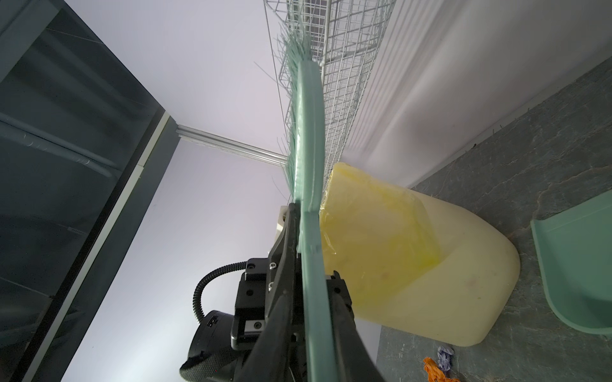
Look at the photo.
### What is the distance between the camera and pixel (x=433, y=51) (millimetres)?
roughly 343 mm

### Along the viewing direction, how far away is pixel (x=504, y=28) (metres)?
roughly 0.28 m

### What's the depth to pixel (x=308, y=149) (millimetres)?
roughly 93 mm

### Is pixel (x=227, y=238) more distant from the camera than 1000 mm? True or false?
false

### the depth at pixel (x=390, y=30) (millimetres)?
roughly 342 mm

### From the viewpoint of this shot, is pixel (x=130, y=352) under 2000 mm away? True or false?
true

